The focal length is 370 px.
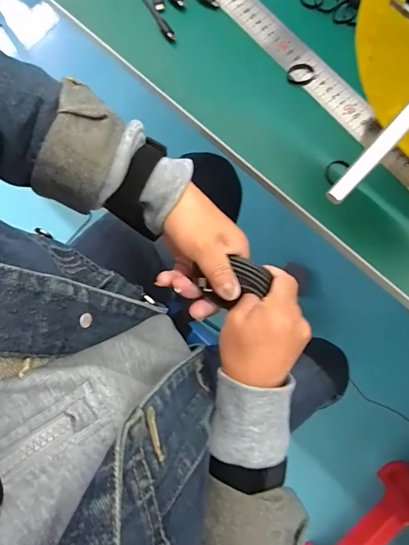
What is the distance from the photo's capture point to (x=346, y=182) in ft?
0.580

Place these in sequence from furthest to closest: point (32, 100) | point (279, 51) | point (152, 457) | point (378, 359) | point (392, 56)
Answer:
point (378, 359) > point (279, 51) > point (32, 100) > point (392, 56) > point (152, 457)

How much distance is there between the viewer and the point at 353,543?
33.69 inches

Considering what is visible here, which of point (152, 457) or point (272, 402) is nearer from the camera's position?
point (152, 457)

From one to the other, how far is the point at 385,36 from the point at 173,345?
0.283 m

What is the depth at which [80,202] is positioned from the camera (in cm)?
30.3

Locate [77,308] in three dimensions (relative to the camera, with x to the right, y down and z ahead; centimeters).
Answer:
(-6.9, 1.9, 20.4)

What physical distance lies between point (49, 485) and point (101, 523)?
0.144 feet

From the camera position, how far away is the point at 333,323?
105.9 centimetres

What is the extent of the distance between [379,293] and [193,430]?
90.9 centimetres

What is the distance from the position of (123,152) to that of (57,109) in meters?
0.054

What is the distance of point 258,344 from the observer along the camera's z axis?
0.918 ft

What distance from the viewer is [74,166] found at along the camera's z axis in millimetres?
276

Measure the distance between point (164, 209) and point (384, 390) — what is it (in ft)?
3.008

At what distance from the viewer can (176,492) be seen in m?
0.216

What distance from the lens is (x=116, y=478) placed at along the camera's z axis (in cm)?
15.8

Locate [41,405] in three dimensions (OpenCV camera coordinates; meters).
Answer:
(-0.081, 0.066, 0.192)

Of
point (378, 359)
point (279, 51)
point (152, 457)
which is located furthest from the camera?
point (378, 359)

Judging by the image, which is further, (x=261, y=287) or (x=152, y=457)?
(x=261, y=287)

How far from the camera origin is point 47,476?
18.0cm

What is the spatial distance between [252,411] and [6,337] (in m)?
0.183

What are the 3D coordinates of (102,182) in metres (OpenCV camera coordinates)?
(-0.078, -0.070, 0.283)

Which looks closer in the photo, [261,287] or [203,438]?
[203,438]
